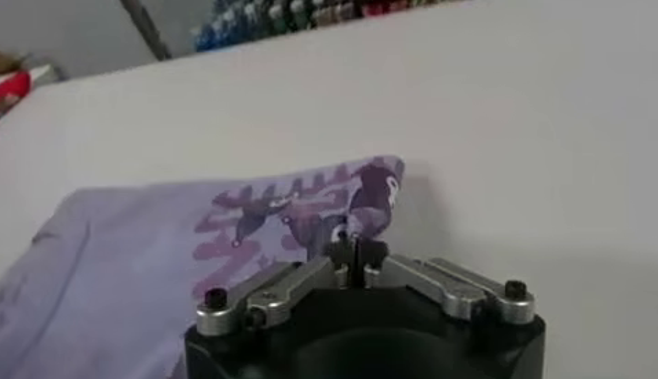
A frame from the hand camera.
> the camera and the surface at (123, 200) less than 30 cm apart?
No.
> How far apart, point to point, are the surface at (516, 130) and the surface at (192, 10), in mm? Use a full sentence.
A straight line from the surface at (516, 130) to the surface at (192, 10) would be 1550 mm long.
